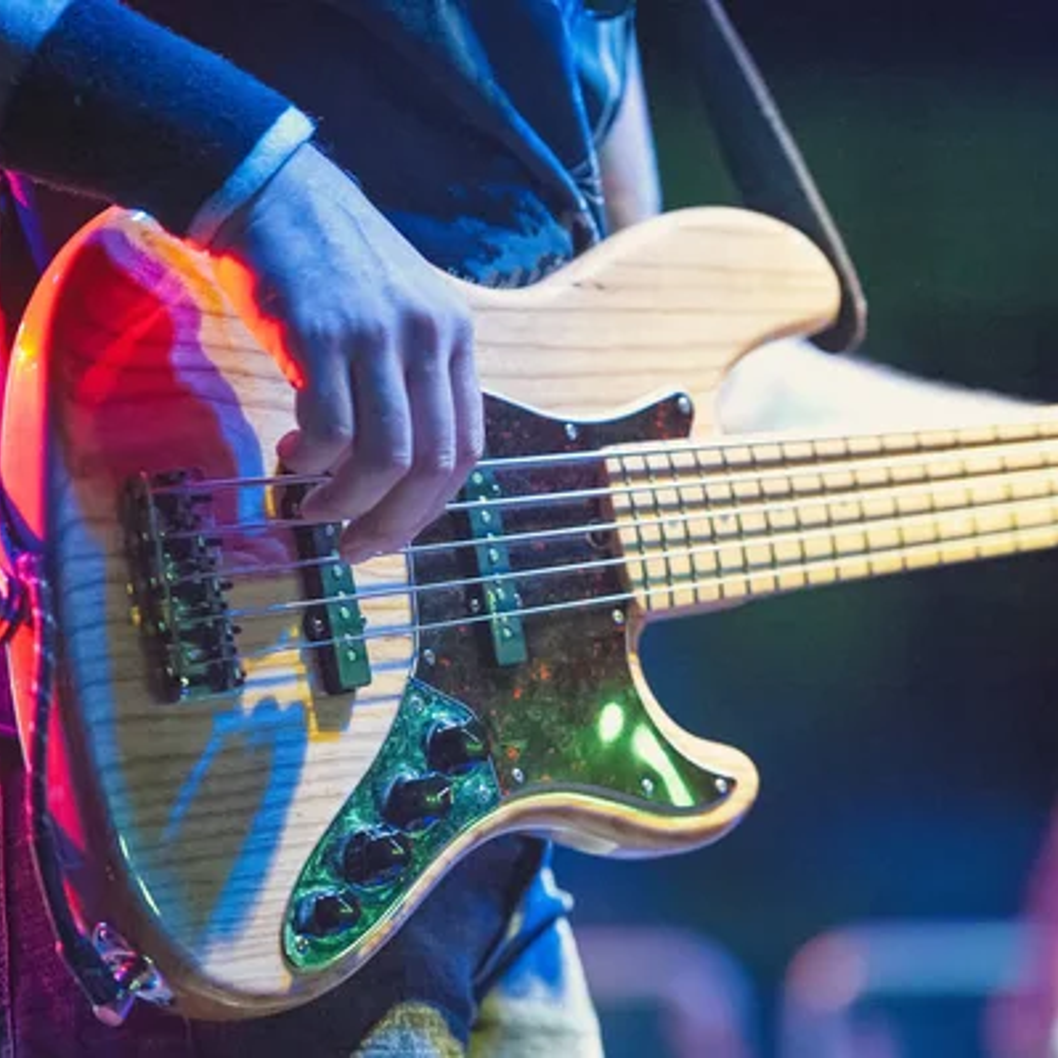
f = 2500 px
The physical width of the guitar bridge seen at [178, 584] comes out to 43mm.
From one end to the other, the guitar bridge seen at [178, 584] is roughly 102mm.
